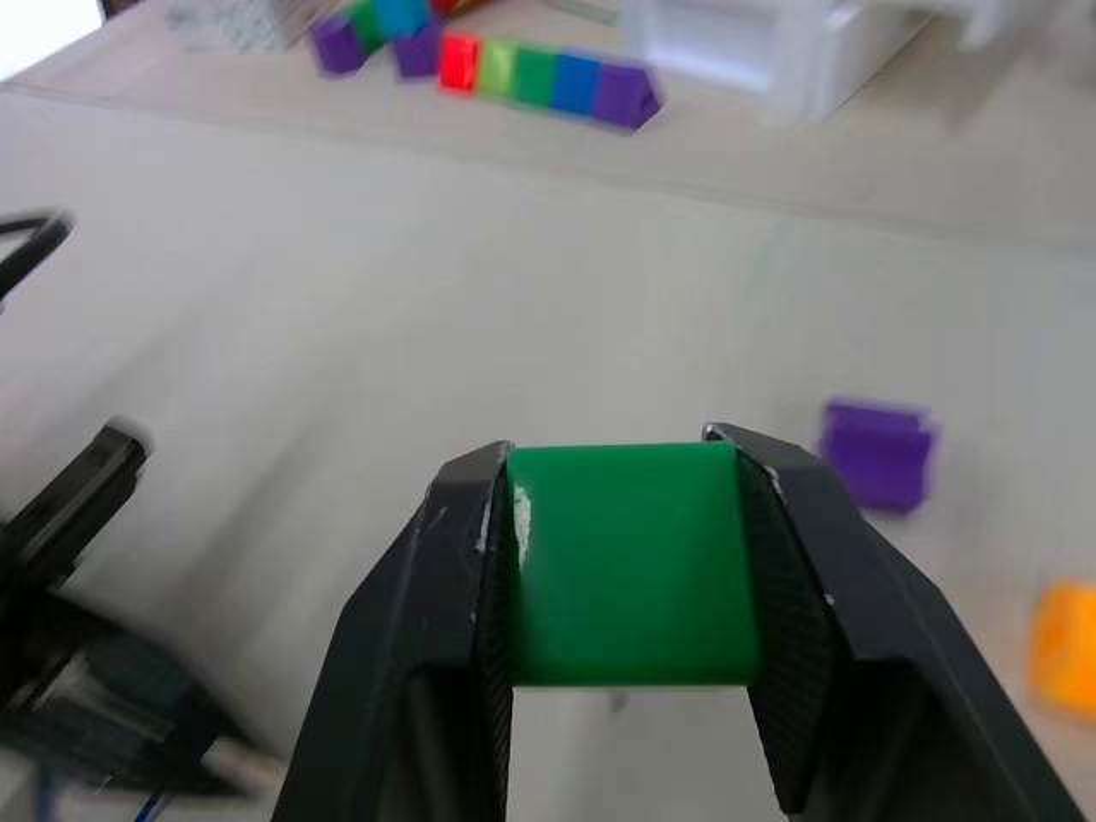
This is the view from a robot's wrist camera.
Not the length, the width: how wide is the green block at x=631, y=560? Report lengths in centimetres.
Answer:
2.7 cm
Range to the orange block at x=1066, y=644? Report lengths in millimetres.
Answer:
159 mm
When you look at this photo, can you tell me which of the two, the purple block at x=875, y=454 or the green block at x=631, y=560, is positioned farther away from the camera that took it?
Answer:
The purple block
